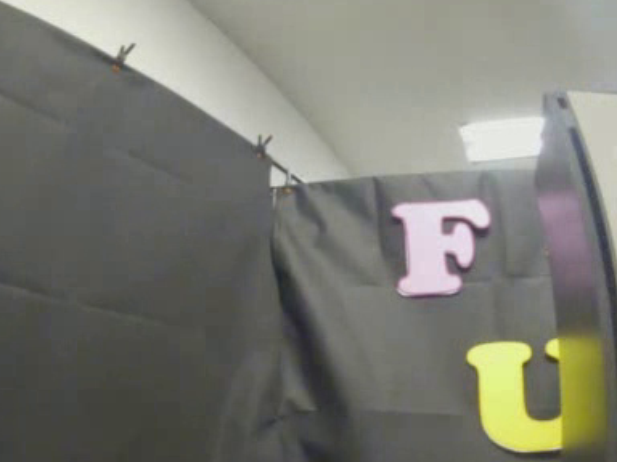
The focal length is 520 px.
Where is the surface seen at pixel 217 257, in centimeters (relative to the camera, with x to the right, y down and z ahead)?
(-22.4, 7.1, 126.6)

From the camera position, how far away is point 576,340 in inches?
25.88

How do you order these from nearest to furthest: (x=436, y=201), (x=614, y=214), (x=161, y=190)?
1. (x=614, y=214)
2. (x=161, y=190)
3. (x=436, y=201)

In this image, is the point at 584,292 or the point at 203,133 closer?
the point at 584,292

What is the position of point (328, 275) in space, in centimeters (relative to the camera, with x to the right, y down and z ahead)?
(6.1, 15.1, 155.6)

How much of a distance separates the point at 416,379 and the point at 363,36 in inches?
86.47

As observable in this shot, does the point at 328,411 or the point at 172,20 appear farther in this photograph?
the point at 172,20

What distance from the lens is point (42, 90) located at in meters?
0.84

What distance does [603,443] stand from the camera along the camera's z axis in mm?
482

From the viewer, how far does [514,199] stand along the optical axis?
5.210 feet

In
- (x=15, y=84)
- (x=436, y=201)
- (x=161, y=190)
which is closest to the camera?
(x=15, y=84)

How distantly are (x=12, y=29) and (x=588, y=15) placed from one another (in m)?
2.61

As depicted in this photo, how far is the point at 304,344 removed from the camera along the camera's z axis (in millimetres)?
1434

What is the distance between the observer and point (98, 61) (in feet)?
3.38

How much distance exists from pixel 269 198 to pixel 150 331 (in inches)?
32.34

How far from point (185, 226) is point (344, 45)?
2072mm

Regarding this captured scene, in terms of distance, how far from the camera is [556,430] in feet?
3.90

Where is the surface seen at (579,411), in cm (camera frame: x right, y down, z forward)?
(39.4, 26.6, 62.0)

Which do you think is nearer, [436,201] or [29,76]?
[29,76]

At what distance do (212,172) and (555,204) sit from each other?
90.5 centimetres

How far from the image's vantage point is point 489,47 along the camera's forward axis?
2.69 m

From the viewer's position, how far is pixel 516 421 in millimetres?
1232

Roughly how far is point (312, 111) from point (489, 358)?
2469 millimetres
